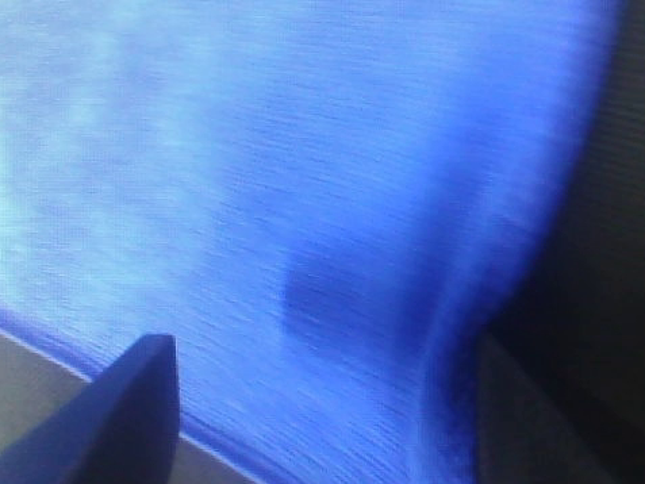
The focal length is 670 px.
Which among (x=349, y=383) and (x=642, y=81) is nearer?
(x=642, y=81)

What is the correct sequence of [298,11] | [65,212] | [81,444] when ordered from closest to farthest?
[81,444], [298,11], [65,212]

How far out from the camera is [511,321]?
0.110m

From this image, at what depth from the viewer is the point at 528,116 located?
10.1 cm

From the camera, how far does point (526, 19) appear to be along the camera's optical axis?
0.097m

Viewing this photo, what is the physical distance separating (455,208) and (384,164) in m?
0.014

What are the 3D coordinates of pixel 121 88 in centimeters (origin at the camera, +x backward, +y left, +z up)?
(-14.7, 4.4, 3.4)

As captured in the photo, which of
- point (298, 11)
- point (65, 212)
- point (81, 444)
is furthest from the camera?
point (65, 212)

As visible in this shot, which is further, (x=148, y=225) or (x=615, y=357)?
(x=148, y=225)

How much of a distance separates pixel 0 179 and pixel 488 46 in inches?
5.40

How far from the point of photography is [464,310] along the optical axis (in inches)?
4.52

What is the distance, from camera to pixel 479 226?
11.0 centimetres

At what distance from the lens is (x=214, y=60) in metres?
0.131

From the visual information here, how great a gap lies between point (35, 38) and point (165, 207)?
5.3 cm

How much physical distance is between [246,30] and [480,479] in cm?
9.1

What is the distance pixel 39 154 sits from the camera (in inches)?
6.65

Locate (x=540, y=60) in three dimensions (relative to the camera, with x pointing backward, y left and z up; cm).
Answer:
(-9.8, -3.2, 2.7)

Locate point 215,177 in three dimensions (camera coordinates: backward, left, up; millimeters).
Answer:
(-138, 22, 13)

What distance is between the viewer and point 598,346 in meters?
0.103

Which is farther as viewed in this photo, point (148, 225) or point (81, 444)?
point (148, 225)

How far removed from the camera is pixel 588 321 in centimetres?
10.3
